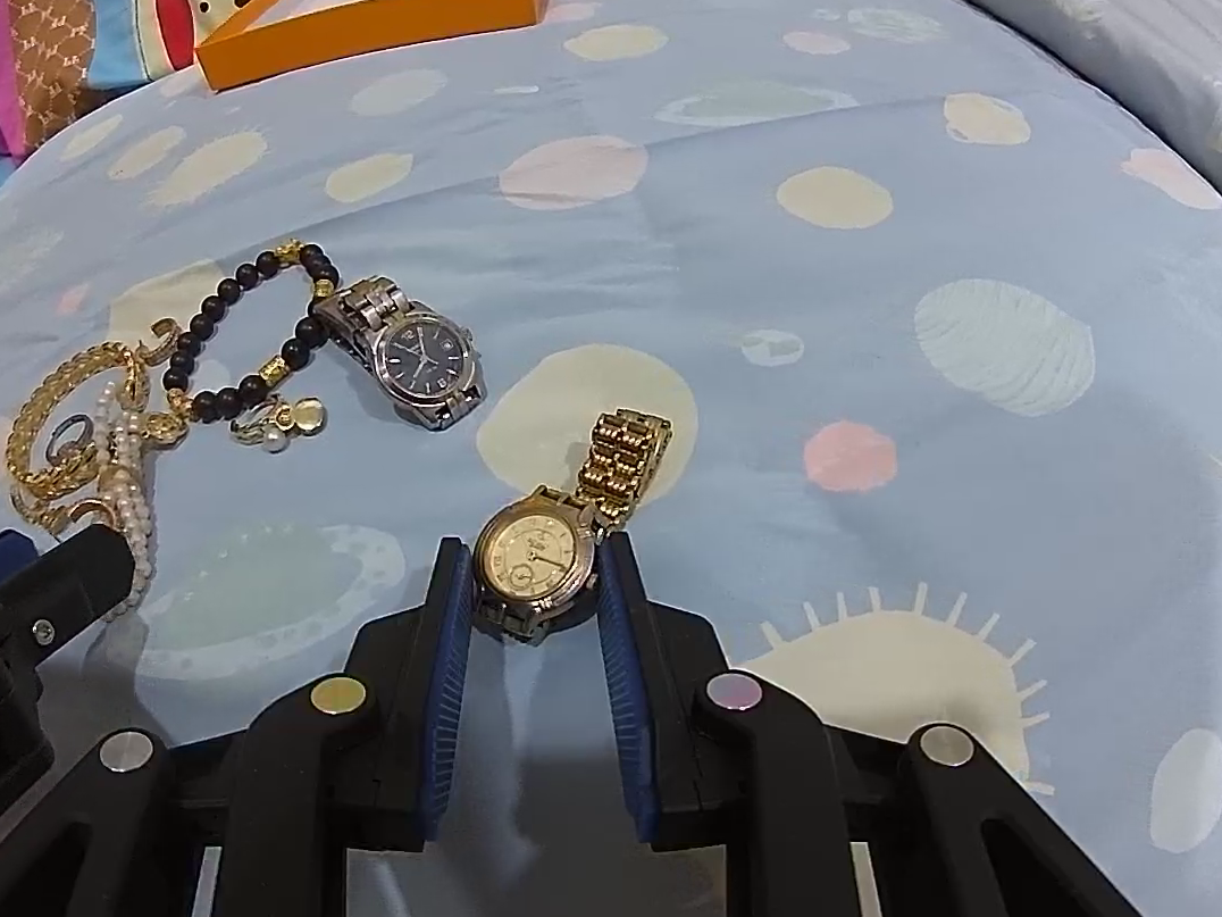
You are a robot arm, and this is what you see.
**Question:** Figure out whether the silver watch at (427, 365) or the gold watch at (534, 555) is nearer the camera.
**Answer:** gold watch

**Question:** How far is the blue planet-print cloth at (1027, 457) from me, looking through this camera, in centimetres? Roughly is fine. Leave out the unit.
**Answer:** 12

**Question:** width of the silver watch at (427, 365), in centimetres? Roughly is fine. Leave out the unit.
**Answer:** 2

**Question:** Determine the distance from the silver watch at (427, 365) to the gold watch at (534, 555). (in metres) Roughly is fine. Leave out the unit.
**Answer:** 0.06

